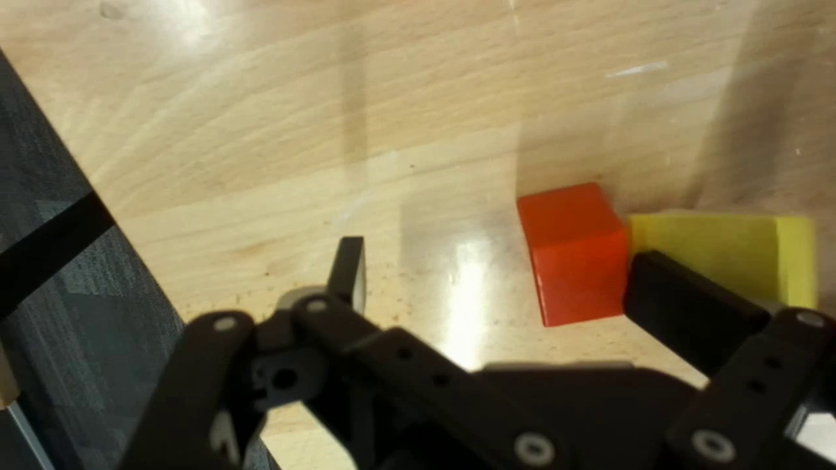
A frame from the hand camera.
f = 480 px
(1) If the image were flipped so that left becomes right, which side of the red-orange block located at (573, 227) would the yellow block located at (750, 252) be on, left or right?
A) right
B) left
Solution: B
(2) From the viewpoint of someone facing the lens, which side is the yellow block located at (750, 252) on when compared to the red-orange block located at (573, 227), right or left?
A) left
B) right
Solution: A
